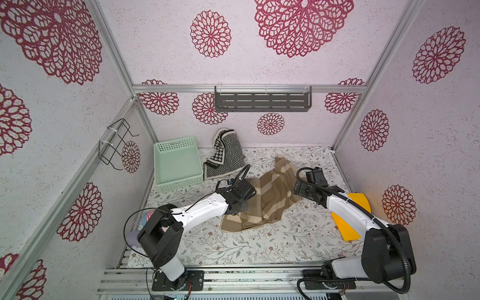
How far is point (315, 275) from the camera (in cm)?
76.3
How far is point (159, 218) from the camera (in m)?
0.459
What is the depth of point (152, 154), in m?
1.103
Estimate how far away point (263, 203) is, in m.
0.963
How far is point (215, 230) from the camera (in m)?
0.892
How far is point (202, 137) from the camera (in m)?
1.205
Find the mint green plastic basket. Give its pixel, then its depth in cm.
(180, 154), 123.1 cm
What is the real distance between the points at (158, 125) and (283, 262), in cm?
101.1
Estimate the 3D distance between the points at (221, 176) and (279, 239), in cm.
46.2
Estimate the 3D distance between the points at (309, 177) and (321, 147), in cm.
62.2
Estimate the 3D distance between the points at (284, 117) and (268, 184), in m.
0.415
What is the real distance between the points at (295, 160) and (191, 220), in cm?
86.0
